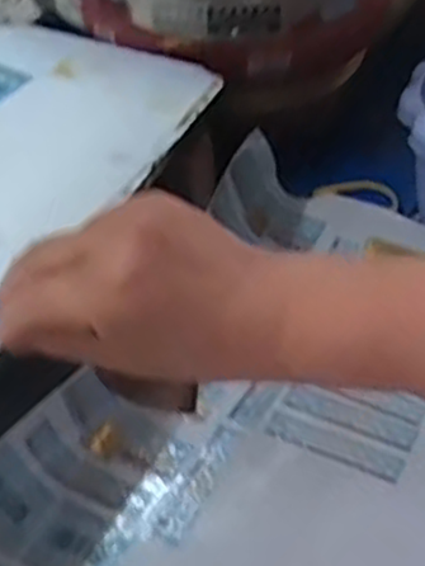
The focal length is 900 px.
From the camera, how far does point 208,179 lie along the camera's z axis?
0.571 metres

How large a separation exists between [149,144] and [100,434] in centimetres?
17.1

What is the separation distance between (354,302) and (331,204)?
0.870 feet

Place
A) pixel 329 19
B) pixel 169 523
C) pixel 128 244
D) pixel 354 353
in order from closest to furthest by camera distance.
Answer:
pixel 128 244 < pixel 354 353 < pixel 169 523 < pixel 329 19

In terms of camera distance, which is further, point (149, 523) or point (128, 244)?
point (149, 523)

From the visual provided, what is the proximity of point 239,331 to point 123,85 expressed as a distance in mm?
231

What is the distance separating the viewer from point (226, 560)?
47.9 cm

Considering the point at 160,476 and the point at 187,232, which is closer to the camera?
the point at 187,232

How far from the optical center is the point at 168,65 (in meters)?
0.571

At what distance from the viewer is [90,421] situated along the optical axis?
0.529 metres

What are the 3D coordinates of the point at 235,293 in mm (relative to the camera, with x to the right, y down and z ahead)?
(10, 5, 381)

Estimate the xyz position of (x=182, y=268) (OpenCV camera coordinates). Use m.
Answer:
(-0.012, -0.006, 0.367)

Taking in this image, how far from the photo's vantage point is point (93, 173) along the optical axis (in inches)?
20.03

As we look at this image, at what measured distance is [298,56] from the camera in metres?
0.592

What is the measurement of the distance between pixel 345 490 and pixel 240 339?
158 millimetres

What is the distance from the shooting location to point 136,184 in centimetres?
49.6

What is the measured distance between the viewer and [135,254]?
362 mm

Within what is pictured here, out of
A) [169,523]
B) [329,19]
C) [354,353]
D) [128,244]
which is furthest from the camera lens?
[329,19]

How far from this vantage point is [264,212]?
0.651m

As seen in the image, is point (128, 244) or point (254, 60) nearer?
point (128, 244)

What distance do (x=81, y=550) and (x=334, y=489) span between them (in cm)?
14.4

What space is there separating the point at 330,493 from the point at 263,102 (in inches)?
10.66

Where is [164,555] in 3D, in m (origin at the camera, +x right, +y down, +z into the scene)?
(-0.026, 0.147, 0.480)
